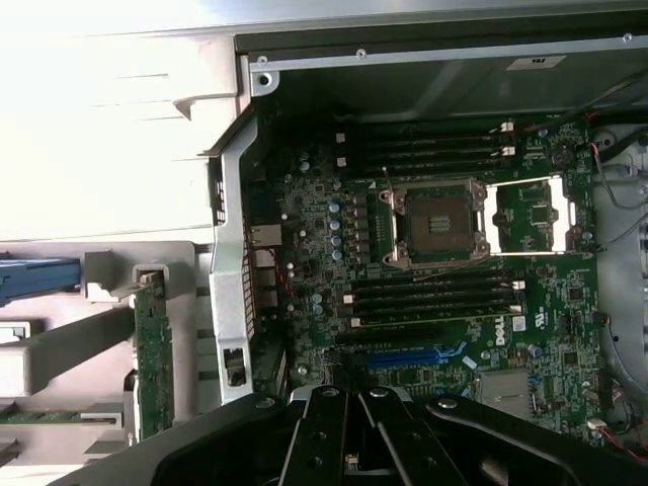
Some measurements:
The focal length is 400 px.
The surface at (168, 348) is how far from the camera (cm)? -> 34.3
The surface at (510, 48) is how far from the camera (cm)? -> 20.5
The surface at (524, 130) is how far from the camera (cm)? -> 33.6
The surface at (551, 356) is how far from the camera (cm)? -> 35.8
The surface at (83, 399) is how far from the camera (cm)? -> 36.7
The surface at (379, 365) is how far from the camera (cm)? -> 35.4
